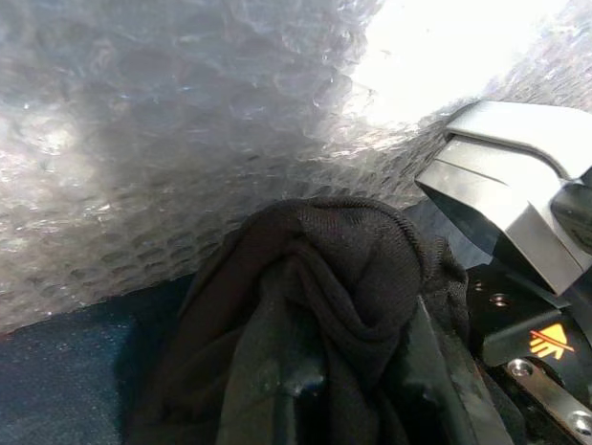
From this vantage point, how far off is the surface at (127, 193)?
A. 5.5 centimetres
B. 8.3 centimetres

B

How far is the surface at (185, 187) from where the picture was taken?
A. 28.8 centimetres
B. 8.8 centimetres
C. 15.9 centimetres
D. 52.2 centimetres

B

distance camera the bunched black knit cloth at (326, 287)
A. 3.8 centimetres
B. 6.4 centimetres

B

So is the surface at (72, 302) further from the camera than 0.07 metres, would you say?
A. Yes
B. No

A

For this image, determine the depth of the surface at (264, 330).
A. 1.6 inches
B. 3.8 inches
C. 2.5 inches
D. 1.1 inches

C

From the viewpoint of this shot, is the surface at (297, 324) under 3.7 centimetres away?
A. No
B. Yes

A

